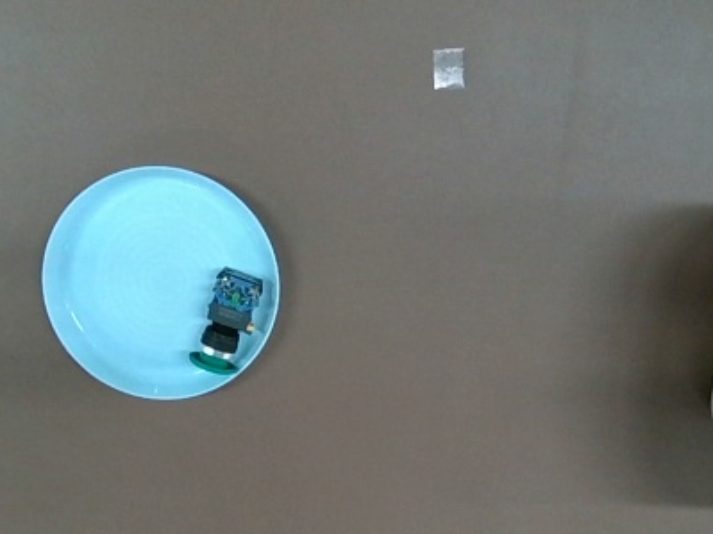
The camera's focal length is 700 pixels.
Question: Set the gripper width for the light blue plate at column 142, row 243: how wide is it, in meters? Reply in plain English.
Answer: Looks like 0.183 m.

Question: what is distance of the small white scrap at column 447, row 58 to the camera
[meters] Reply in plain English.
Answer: About 0.517 m from the camera.

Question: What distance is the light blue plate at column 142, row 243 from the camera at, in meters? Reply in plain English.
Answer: It's about 0.545 m away.

